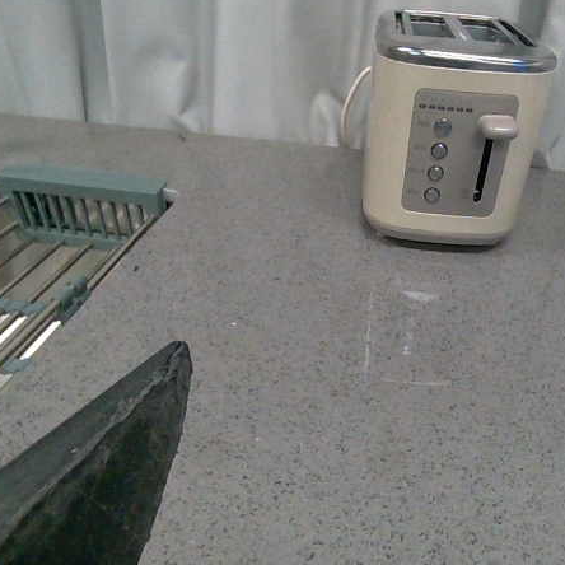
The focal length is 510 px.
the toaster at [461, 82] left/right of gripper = right
